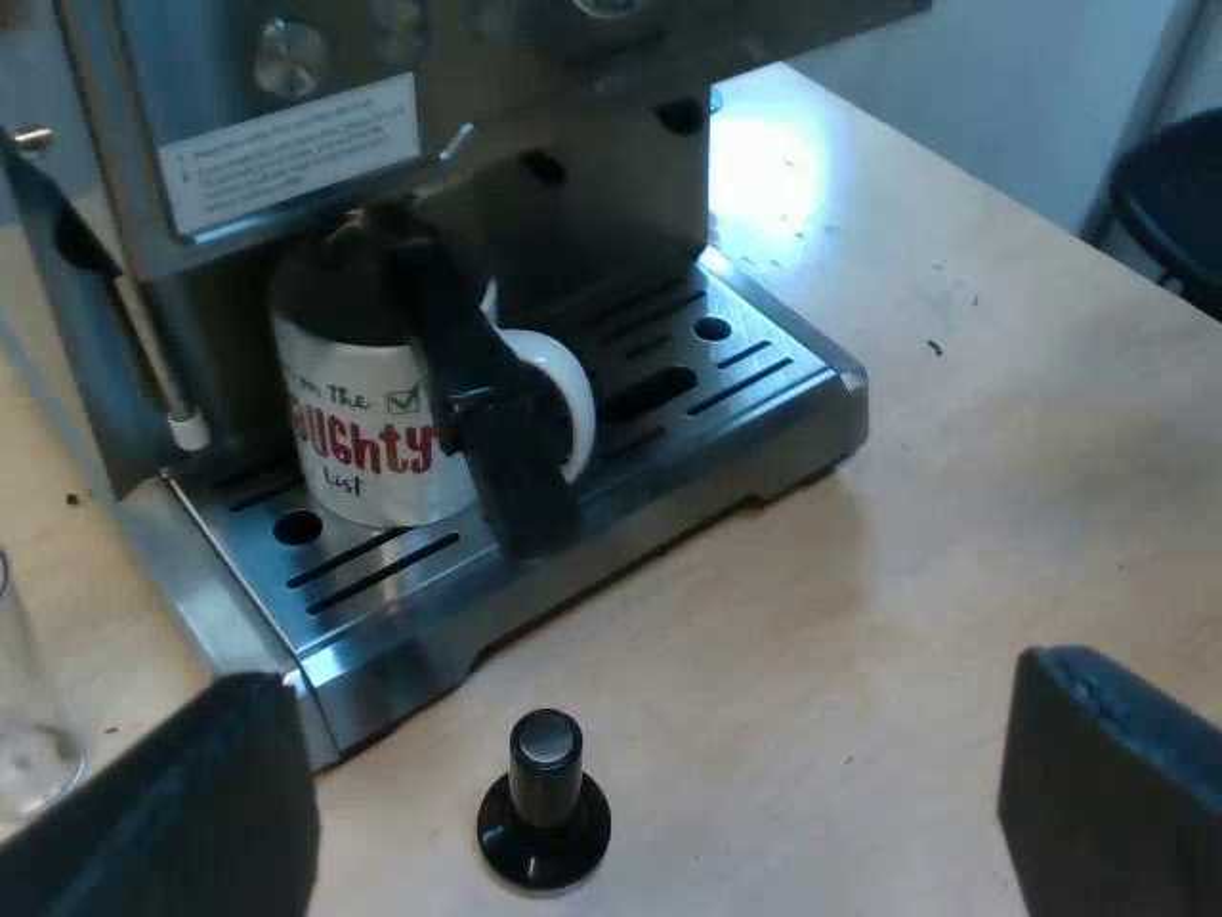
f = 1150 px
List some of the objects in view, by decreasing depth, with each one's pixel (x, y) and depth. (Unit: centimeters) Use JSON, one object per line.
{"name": "black stool", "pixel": [1167, 191], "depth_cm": 121.9}
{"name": "white mug", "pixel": [369, 451], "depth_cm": 42.8}
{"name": "clear glass", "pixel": [41, 753], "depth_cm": 41.6}
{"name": "black coffee tamper", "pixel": [545, 826], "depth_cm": 41.5}
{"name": "black portafilter", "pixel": [485, 402], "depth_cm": 31.3}
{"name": "silver espresso machine", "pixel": [159, 159], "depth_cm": 27.6}

